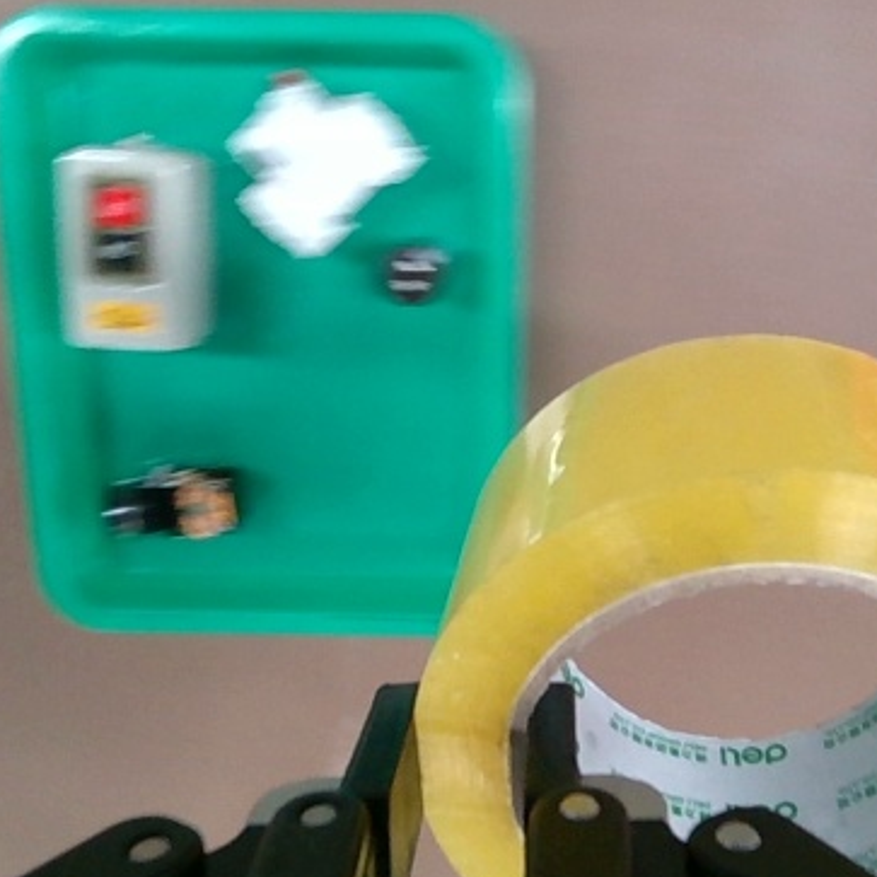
1. If this image were displayed normally, would the tape show up on the right or left half?
right
2. Would it be wrong to say the tape is in the right half of the picture?
no
